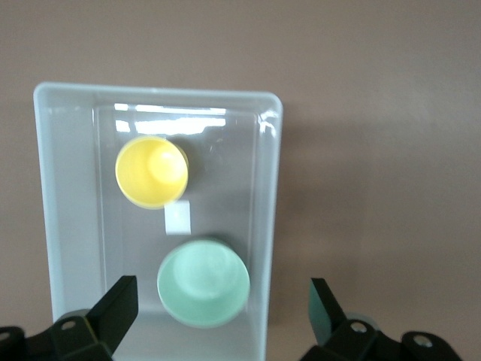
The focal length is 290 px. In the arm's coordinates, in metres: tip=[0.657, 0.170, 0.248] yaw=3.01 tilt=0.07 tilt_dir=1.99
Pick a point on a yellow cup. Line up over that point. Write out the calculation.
Yellow cup: pixel (151, 165)
Where the gripper would land: (229, 202)
Gap right in the image ≈ -0.104 m
Gap up in the image ≈ 0.055 m
Image right, in the arm's axes = (cos(yaw), sin(yaw)) = (cos(3.01), sin(3.01)) = (-0.991, 0.131)
Image up, in the arm's axes = (-sin(yaw), cos(yaw)) = (-0.131, -0.991)
Move = gap right × image right + gap up × image up = -0.104 × (-0.991, 0.131) + 0.055 × (-0.131, -0.991) = (0.096, -0.068) m
Target = tip + move = (0.657, 0.170) + (0.096, -0.068) = (0.753, 0.102) m
Distance to move = √(0.096² + (-0.068)²) = 0.118 m
Lined up before the move (within 0.02 m)? 0.118 ≥ 0.02, so no
